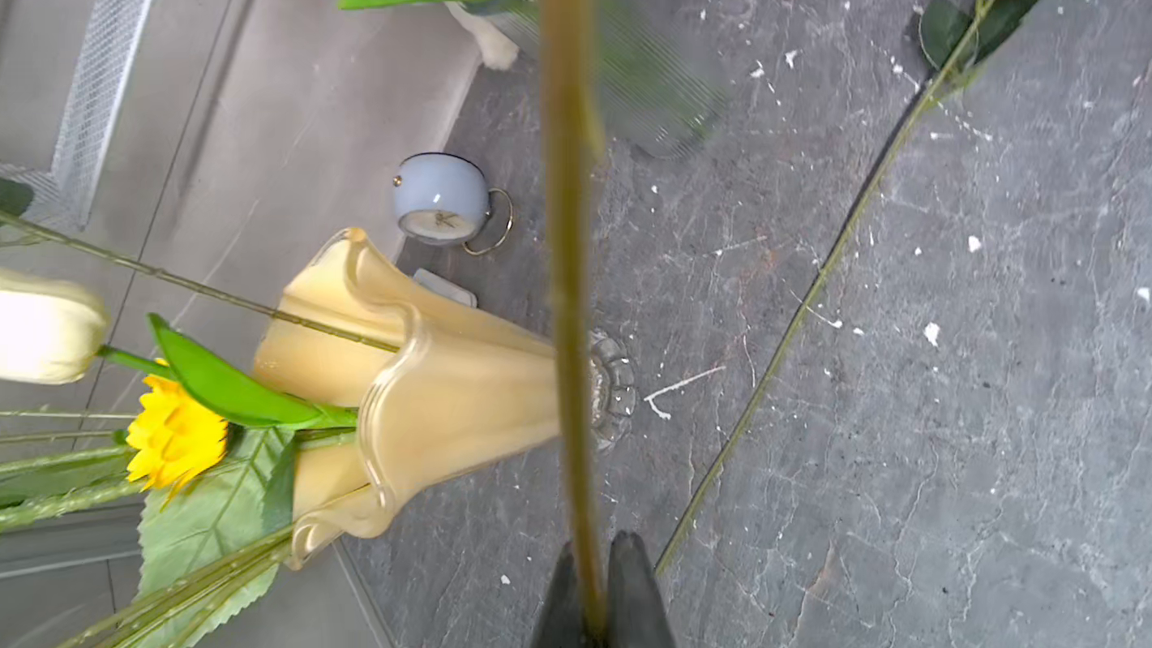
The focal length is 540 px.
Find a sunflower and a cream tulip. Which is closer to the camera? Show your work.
Sunflower: at (174, 433), depth ≈ 24.8 cm
Cream tulip: at (17, 324), depth ≈ 18.3 cm
Compare the depths: 18.3 < 24.8
Closer to the camera: cream tulip
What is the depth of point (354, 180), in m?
0.609
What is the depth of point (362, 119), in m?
0.587
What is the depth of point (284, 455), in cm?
27.5
